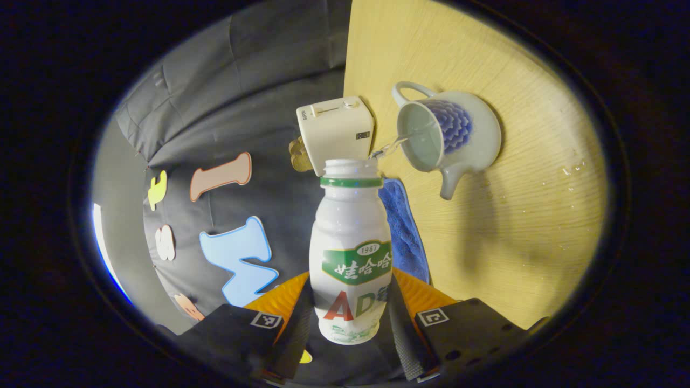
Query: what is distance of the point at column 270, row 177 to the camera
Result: The distance from the camera to the point at column 270, row 177 is 47.5 cm.
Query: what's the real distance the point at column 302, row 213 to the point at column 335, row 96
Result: The 3D distance between the point at column 302, row 213 and the point at column 335, row 96 comes to 46.7 cm.
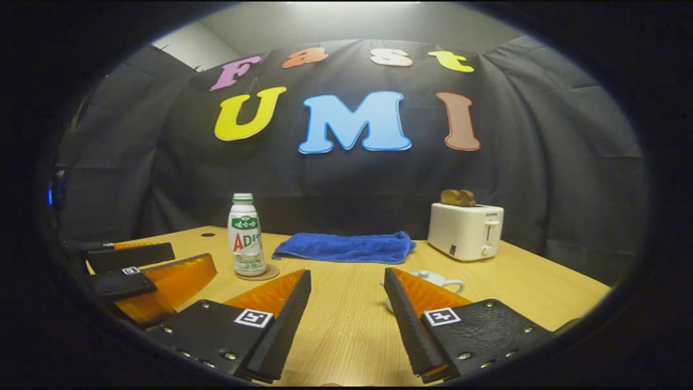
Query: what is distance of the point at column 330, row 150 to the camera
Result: The distance from the camera to the point at column 330, row 150 is 64.4 cm.
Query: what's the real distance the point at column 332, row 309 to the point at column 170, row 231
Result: The 3D distance between the point at column 332, row 309 and the point at column 170, row 231 comes to 86.6 cm.
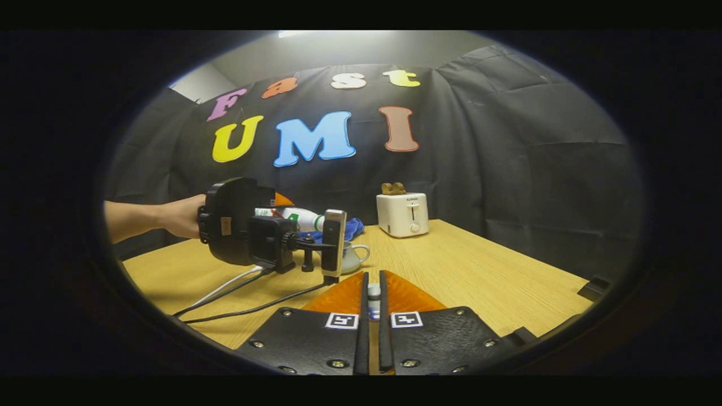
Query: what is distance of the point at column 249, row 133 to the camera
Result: The distance from the camera to the point at column 249, row 133 is 68.8 cm.
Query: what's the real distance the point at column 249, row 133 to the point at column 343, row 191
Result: The 3D distance between the point at column 249, row 133 and the point at column 343, row 191 comes to 57.4 cm.
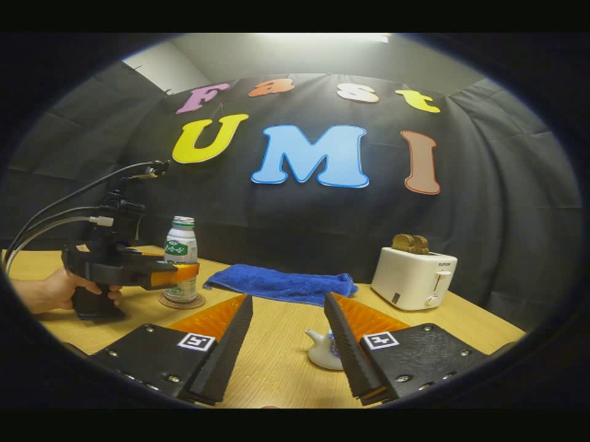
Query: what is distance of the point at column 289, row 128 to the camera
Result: The distance from the camera to the point at column 289, row 128 is 63.6 cm.
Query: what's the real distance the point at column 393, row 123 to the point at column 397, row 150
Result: The 3D distance between the point at column 393, row 123 and the point at column 397, row 150 comes to 14.2 cm.
